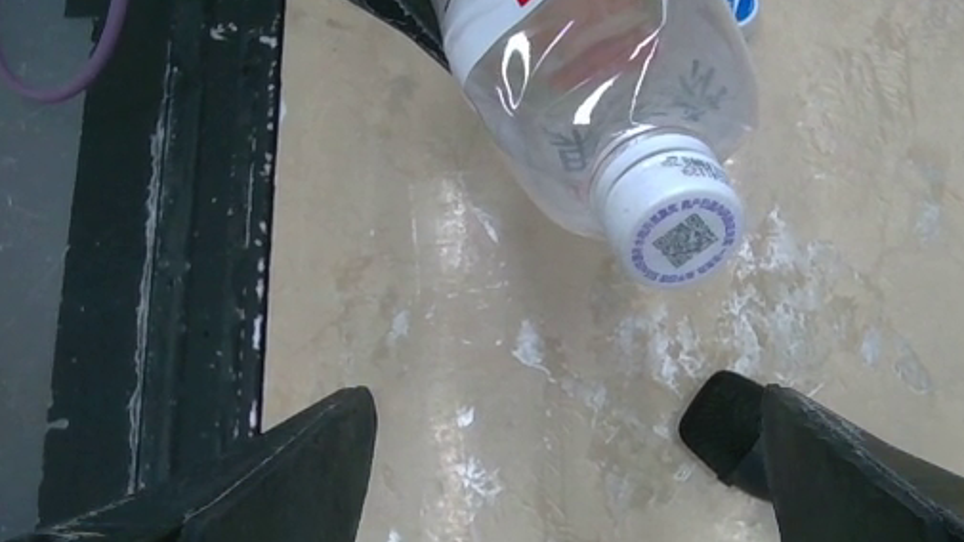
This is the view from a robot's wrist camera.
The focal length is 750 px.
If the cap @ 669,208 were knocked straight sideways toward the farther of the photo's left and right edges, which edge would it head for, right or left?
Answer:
left
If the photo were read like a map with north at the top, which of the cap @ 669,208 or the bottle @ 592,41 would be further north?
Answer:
the bottle
